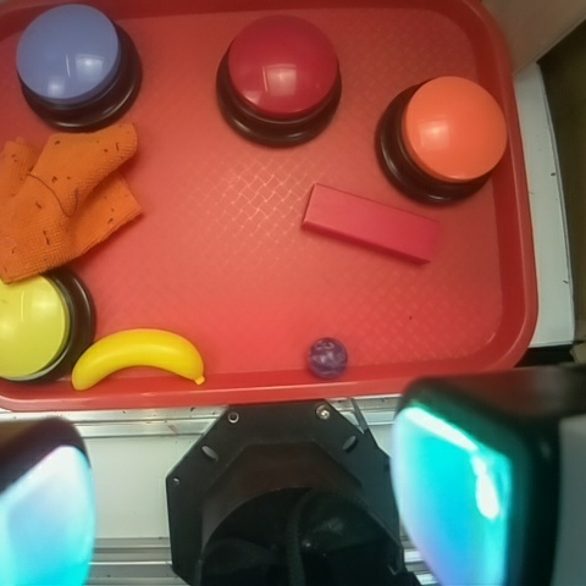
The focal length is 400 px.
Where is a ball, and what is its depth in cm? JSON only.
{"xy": [327, 358], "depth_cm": 26.1}
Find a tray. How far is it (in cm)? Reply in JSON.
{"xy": [241, 232], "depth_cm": 28.6}
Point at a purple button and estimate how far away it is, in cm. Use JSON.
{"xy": [71, 55], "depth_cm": 25.7}
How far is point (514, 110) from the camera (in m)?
0.276
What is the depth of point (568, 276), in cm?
29.5
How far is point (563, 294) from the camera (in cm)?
29.4
